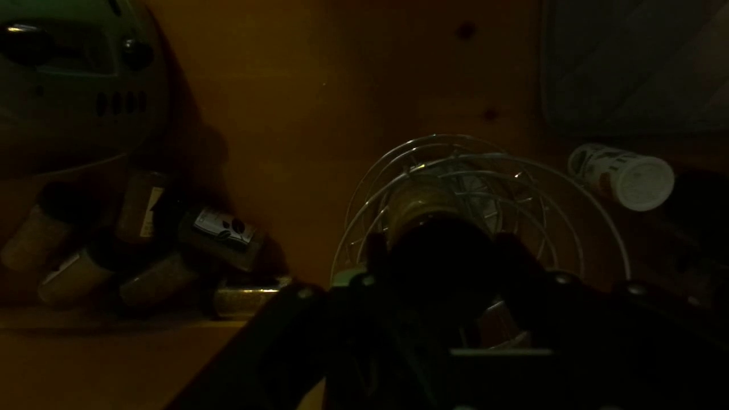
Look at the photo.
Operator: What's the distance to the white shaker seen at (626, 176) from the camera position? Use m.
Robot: The depth is 0.312 m.
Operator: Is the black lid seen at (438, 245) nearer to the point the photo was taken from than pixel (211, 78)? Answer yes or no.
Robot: Yes
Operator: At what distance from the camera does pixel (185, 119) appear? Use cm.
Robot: Its depth is about 39.7 cm.
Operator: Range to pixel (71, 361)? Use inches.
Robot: Roughly 14.4 in from the viewpoint.
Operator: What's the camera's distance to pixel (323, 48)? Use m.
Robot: I'd say 0.376 m.
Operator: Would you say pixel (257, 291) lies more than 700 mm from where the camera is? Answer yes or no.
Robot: No
